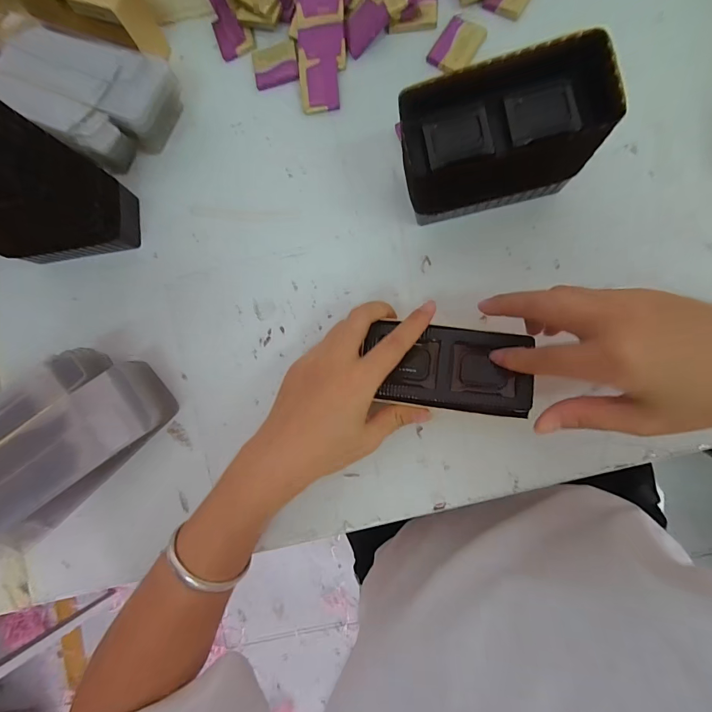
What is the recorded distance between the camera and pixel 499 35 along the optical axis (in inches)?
11.53

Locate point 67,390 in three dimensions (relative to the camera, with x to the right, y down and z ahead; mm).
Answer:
(-218, 26, 279)

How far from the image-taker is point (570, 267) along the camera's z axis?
27.1 centimetres

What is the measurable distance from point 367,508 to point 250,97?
1.178ft

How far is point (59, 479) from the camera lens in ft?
0.926

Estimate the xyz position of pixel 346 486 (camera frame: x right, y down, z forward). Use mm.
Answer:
(-7, 102, 288)

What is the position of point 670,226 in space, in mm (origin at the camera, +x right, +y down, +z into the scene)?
(224, -93, 263)

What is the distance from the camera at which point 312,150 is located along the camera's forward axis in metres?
0.312

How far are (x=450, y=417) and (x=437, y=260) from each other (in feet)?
0.401

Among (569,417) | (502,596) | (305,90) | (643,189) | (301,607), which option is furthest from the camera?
(301,607)

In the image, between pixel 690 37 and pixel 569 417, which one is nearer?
pixel 569 417

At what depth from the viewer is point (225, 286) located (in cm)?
31.4

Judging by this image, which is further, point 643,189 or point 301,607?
point 301,607

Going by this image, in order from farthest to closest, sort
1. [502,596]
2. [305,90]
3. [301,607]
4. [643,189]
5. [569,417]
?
[301,607] > [305,90] > [643,189] > [502,596] > [569,417]

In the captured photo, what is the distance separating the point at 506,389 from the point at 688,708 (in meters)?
0.157

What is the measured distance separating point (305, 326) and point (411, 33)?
0.838 feet

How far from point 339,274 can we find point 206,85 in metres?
0.215

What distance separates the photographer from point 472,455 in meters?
0.274

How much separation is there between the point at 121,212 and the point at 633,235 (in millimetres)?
401

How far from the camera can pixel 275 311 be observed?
30.7 centimetres

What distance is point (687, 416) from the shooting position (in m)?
0.174

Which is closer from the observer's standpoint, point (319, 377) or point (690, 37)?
point (319, 377)

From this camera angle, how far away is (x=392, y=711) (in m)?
0.178
